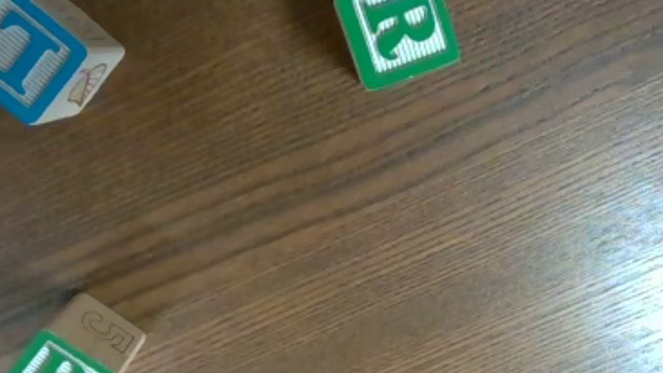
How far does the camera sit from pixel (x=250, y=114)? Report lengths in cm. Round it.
about 21 centimeters
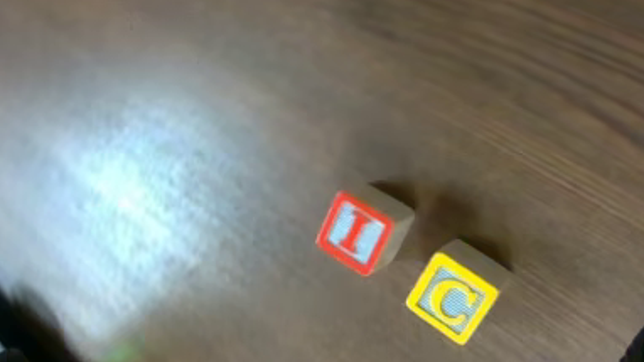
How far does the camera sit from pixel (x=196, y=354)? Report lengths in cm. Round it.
about 34 centimeters
